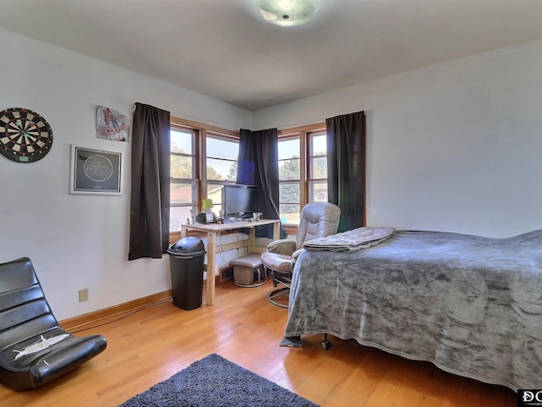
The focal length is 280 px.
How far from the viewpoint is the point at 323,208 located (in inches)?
128

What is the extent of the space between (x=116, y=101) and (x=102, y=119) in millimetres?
261

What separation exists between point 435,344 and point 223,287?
8.55 ft

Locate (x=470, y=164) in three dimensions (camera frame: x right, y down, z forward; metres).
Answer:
(1.97, -0.39, 2.65)

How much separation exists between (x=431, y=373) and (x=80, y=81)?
3705 mm

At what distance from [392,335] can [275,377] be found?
79 centimetres

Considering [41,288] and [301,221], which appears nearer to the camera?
[41,288]

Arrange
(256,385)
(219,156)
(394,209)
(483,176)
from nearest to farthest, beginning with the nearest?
(256,385)
(483,176)
(394,209)
(219,156)

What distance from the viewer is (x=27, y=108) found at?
7.74ft

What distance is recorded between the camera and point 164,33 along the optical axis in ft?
7.49

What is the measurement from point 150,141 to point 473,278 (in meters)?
3.09

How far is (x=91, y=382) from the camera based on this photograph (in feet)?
5.81

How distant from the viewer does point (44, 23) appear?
2.18 metres

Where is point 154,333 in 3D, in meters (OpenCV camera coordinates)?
(-1.00, 1.12, 2.42)

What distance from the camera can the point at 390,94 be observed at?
10.2 feet

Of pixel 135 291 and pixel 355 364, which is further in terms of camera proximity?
pixel 135 291

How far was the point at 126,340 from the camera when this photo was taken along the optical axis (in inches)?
90.6

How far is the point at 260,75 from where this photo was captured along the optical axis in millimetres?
3077

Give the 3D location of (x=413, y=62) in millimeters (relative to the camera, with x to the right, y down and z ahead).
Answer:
(1465, -1440, 2764)

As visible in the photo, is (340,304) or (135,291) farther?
(135,291)

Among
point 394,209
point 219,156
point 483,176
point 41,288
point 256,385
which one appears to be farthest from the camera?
point 219,156

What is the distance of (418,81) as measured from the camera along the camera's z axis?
292 centimetres

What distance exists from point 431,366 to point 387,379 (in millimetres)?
361
